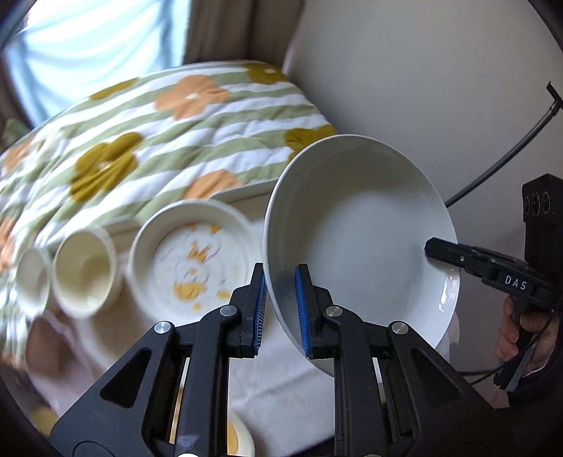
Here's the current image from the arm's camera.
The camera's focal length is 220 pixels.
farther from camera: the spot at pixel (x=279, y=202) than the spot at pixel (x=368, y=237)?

no

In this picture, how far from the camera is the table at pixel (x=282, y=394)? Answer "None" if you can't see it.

approximately 20.6 centimeters

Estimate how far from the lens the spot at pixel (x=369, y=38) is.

approximately 54.6 centimeters

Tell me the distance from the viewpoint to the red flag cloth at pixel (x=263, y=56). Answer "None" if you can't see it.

None

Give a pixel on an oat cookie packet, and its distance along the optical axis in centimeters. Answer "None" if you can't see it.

None

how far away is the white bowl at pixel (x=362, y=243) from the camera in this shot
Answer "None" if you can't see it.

approximately 15.6 centimeters

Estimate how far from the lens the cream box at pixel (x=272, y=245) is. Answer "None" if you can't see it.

None

